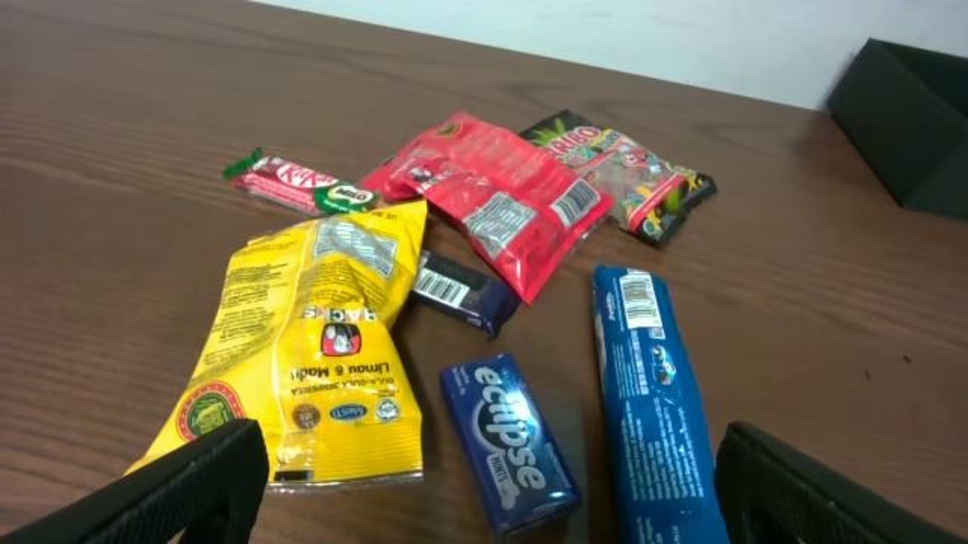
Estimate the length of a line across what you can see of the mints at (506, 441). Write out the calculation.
Actual size ≈ 3.9 cm
Edges: (466, 456), (547, 426)
Size in the image = √((547 − 466)² + (456 − 426)²) = 86 px
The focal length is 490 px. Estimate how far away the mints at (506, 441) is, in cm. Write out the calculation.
Depth = focal length × actual size ÷ size in the image = 490 × 3.9 ÷ 86 = 22.2 cm
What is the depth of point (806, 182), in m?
0.453
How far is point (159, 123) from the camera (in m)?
0.379
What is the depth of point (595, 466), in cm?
23.7
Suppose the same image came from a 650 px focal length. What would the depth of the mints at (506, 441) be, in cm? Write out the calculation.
Depth = focal length × actual size ÷ size in the image = 650 × 3.9 ÷ 86 = 29.5 cm
